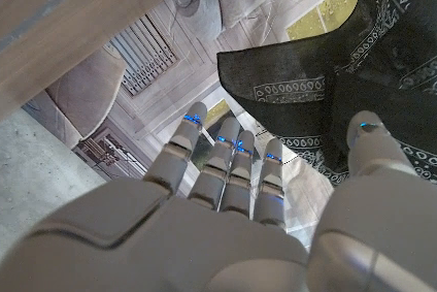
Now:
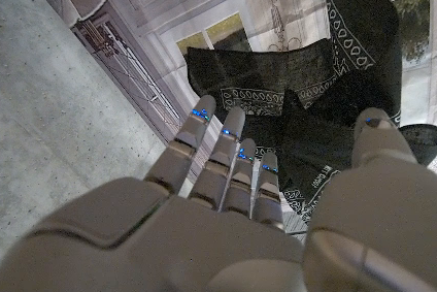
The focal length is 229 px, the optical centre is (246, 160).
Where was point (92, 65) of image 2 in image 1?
[91, 178]
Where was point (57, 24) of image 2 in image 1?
[57, 149]
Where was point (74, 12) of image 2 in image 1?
[76, 135]
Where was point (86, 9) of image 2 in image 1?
[87, 130]
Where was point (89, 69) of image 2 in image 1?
[88, 183]
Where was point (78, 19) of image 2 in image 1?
[80, 139]
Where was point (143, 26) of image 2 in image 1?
[141, 130]
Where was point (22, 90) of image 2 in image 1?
[25, 219]
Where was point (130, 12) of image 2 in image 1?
[128, 122]
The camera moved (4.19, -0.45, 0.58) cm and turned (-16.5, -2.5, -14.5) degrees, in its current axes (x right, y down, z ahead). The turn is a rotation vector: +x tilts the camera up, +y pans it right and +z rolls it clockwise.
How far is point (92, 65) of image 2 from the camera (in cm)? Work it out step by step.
Same point in image 1: (91, 178)
Lens distortion: small, but non-square pixels can throw off triangulation
Estimated depth ≈ 67.3 cm
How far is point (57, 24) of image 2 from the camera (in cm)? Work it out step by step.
Same point in image 1: (57, 149)
Lens distortion: small, but non-square pixels can throw off triangulation
Estimated depth ≈ 59.0 cm
